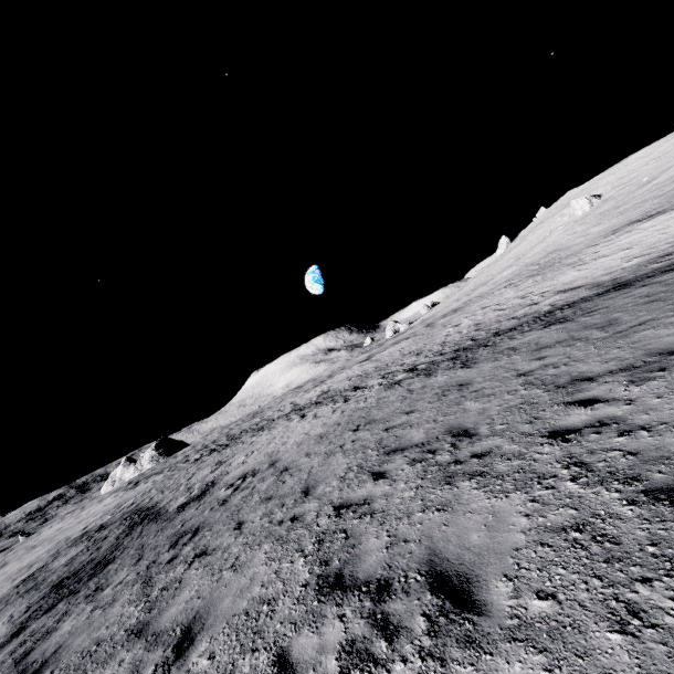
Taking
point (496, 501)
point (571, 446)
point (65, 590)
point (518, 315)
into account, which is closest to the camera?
point (496, 501)

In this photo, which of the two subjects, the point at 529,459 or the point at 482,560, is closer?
the point at 482,560

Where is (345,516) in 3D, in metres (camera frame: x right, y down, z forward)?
(0.16, 3.27, 6.47)

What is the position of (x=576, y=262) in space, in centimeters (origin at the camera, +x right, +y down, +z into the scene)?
(1781, -552, 2587)

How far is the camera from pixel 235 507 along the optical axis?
35.6ft

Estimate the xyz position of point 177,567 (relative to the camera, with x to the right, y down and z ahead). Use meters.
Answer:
(-3.71, 5.38, 8.39)

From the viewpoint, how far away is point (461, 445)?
6865mm

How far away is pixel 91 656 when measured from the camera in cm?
624

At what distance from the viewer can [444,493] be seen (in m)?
5.48

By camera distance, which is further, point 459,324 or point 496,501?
point 459,324

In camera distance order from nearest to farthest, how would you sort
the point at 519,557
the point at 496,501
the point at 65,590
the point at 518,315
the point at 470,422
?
the point at 519,557 → the point at 496,501 → the point at 470,422 → the point at 65,590 → the point at 518,315

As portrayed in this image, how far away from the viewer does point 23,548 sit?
3702 centimetres

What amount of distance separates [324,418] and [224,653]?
15.1m

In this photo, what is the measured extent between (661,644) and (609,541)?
995 millimetres

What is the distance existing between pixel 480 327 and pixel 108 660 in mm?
22099

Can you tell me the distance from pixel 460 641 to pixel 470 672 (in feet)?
0.93

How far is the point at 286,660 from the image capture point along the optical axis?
151 inches

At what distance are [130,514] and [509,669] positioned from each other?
24358 mm

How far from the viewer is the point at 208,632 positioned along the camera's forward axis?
5122mm

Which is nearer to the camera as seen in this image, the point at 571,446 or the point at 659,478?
the point at 659,478

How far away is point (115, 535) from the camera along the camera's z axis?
55.5 ft

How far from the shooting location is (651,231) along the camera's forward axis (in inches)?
838

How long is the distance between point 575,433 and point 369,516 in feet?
11.4
